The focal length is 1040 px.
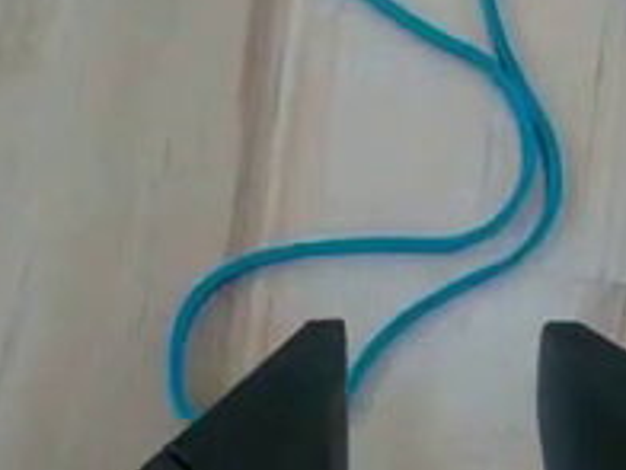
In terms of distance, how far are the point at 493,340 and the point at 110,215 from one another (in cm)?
6.7

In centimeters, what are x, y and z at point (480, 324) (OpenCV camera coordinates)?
(2.8, 1.5, 17.1)

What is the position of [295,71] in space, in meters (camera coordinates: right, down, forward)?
(-0.003, -0.028, 0.179)

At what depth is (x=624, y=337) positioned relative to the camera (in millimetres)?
170

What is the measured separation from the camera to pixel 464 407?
0.17 m

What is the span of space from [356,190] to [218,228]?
0.078 ft

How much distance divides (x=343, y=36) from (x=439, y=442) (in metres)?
0.07

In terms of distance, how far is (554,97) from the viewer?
0.583 ft

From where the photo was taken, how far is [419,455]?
0.17 meters

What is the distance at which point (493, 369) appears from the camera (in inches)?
6.67

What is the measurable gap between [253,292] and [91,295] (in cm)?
2.7

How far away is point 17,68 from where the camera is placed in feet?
0.59

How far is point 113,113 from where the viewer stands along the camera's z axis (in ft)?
0.58

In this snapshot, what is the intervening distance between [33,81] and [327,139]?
5.2cm

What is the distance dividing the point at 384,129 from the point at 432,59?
1.5cm

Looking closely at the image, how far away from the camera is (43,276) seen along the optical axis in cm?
17.3

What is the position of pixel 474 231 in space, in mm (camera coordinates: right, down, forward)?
(27, -1, 173)

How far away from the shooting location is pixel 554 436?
3.88 inches
